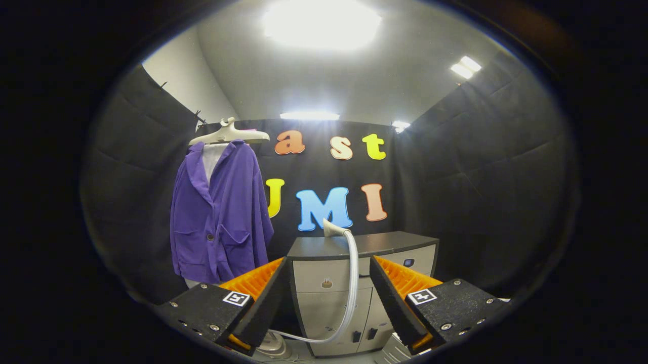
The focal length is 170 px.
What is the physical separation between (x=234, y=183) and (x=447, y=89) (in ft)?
10.545

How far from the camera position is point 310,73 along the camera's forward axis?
5.990ft

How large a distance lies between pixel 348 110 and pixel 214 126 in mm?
2470

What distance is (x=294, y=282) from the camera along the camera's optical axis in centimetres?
41.7

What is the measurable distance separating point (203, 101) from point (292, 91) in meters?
1.462

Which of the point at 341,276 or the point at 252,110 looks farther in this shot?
the point at 252,110

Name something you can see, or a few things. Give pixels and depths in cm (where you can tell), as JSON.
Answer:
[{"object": "hanger", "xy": [229, 134]}, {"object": "cabinet", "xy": [364, 243], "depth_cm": 56.9}, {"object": "purple jacket", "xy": [218, 212], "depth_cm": 43.5}]

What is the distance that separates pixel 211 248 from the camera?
0.386m

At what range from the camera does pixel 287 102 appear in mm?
2557

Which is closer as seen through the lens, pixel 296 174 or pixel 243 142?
pixel 243 142

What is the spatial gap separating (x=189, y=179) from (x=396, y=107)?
3279 millimetres

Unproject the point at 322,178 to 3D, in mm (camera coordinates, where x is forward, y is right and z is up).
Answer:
(1141, -48, 81)

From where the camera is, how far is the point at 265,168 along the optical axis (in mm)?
1103

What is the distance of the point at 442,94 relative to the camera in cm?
190.4

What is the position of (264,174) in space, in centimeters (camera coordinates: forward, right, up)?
(109.0, -44.9, 11.4)

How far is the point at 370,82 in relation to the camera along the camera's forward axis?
6.571ft

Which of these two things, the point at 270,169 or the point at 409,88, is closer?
the point at 270,169

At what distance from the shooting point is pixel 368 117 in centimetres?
303.3
